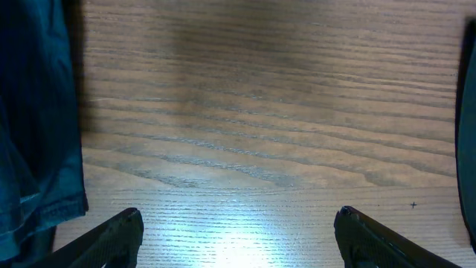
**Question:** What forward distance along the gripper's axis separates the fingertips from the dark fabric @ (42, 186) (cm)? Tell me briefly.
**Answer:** I'd say 5.9 cm.

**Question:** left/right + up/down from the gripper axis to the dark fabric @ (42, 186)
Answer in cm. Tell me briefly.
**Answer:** Go 13.4 cm to the left and 3.1 cm down.

